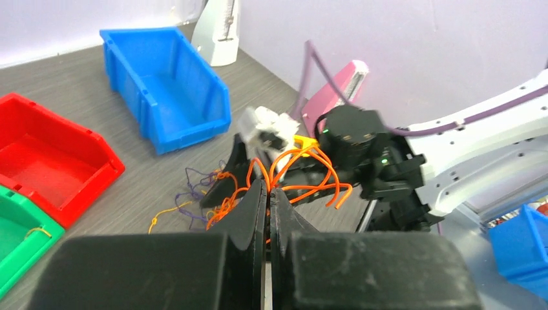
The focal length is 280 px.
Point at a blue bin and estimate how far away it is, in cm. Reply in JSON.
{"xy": [172, 90], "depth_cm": 62.7}
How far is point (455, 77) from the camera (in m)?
0.640
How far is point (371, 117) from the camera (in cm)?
30.3
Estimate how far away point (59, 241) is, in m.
0.375
